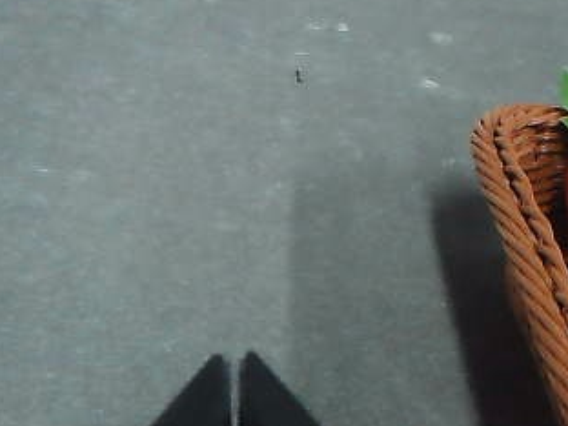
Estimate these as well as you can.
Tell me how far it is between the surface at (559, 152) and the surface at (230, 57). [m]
0.225 m
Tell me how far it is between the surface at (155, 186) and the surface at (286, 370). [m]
0.120 m
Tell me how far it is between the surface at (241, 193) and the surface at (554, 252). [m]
0.160 m
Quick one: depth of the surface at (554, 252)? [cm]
25.8 cm
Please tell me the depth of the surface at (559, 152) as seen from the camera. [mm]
330 mm
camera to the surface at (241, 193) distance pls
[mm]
379 mm
